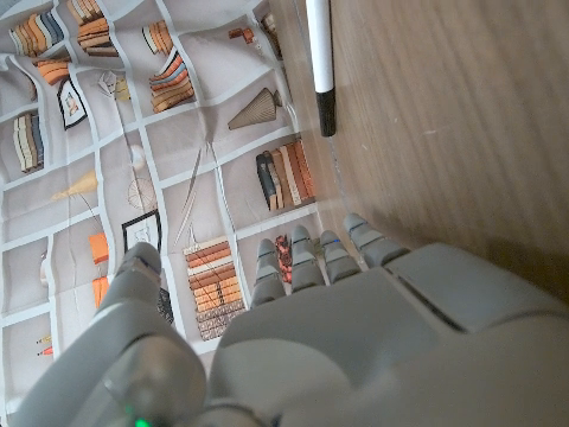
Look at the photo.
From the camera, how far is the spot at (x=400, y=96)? 0.13 metres
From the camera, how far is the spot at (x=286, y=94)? 0.60 metres
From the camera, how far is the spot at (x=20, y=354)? 0.56 metres
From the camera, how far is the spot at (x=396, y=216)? 0.17 metres
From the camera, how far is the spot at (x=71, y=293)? 0.57 metres
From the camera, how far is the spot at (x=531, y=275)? 0.08 metres
